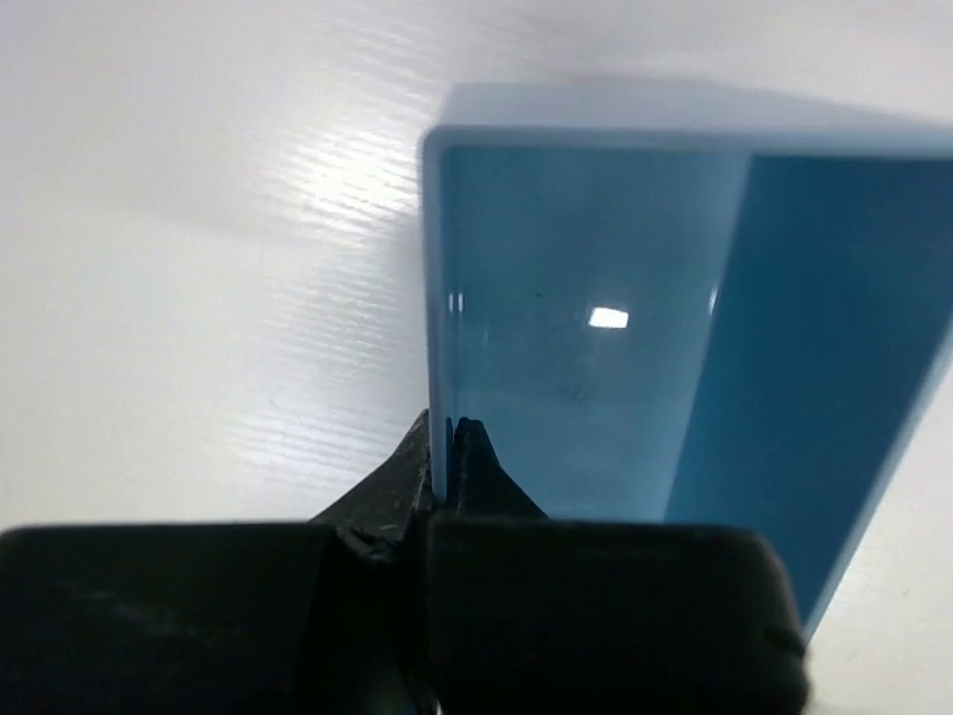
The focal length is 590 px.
range to the light blue box near (690, 282) from gripper tips (millimeters): 91
